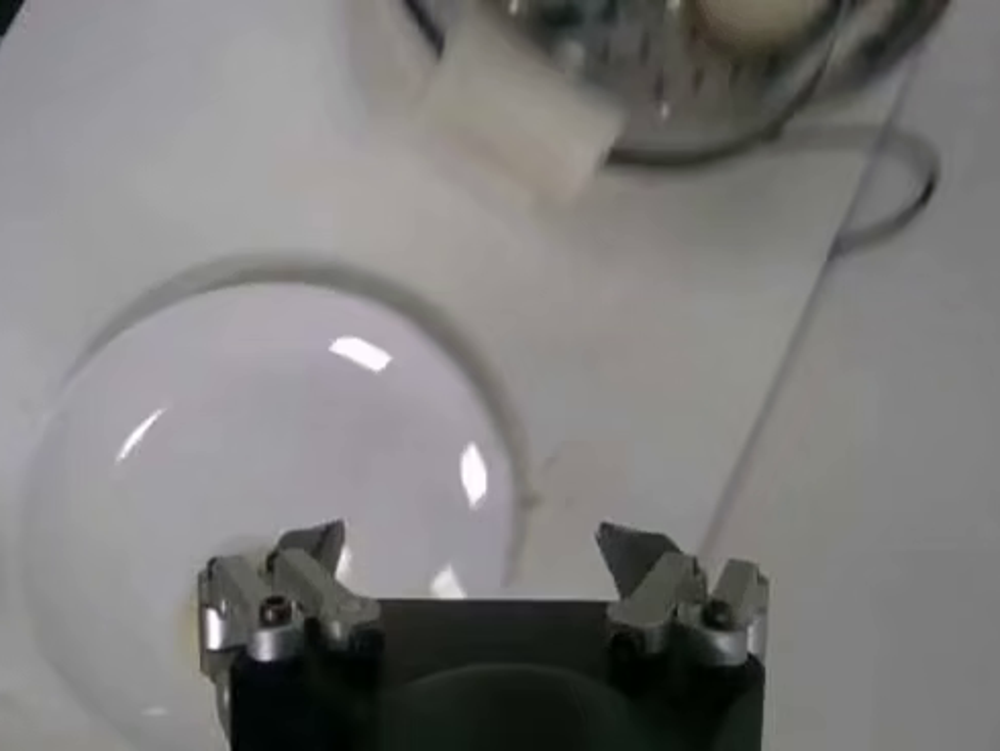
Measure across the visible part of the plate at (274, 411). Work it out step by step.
Actual size ≈ 30.4 cm
Opposite edges: (29, 612), (466, 377)
Apparent size = √((466 − 29)² + (612 − 377)²) = 496 px
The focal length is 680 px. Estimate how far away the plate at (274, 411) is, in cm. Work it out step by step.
Depth = focal length × actual size ÷ apparent size = 680 × 30.4 ÷ 496 = 41.7 cm
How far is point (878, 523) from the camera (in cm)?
56.3
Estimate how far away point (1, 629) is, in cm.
41.3
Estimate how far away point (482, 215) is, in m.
0.480
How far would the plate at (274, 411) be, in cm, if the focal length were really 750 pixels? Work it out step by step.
Depth = focal length × actual size ÷ apparent size = 750 × 30.4 ÷ 496 = 46.0 cm
